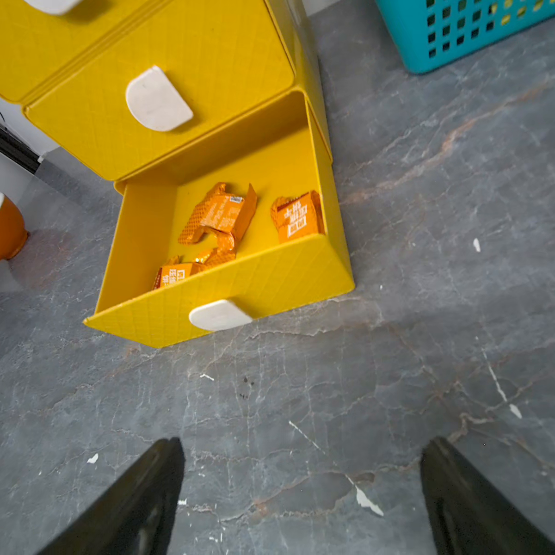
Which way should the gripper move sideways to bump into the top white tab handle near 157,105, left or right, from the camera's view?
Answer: left
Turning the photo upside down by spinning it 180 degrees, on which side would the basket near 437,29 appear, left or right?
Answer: left
